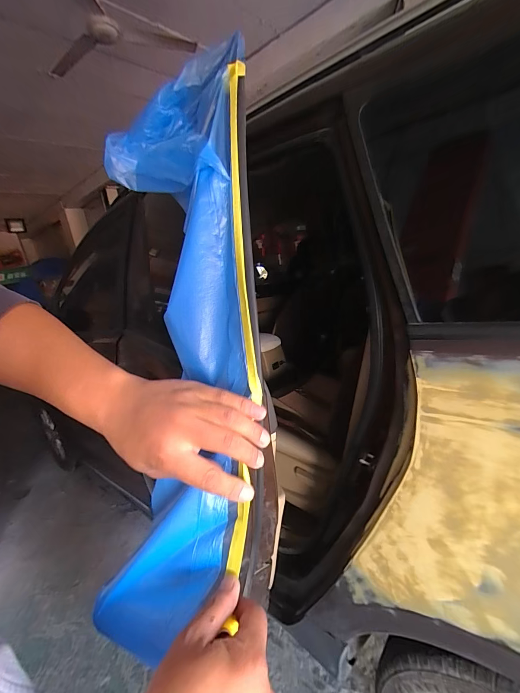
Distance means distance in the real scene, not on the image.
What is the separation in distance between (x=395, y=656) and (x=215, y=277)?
2.927 ft

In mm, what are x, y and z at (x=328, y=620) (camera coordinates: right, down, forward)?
(162, 655, 760)

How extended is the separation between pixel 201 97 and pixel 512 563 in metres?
0.773

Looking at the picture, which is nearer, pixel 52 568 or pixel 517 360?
pixel 517 360

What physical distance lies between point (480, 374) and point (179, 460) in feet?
1.404

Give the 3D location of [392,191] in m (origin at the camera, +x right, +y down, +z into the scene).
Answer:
(0.450, -0.528, 1.083)

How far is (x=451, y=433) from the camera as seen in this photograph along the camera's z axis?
18.56 inches

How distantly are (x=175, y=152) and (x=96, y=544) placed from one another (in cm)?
201.7

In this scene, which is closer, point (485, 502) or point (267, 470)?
point (485, 502)

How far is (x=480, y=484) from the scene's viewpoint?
45.2 centimetres

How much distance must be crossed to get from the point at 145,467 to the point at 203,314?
0.592 feet

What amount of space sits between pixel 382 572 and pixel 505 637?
0.183 meters

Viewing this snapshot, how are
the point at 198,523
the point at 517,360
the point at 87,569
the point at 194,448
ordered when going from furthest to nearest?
the point at 87,569, the point at 517,360, the point at 198,523, the point at 194,448

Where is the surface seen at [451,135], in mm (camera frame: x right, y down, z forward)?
(552, -608, 919)

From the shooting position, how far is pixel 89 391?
300 millimetres

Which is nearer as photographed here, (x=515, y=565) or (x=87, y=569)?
(x=515, y=565)

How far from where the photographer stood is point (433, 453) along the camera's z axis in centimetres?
49.2

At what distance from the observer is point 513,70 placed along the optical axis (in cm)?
72.7

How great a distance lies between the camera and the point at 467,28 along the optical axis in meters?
0.557

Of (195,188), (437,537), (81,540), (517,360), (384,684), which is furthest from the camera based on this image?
(81,540)

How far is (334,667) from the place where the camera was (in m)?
0.800

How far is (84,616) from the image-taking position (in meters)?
1.351

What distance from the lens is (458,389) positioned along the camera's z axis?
0.473 meters
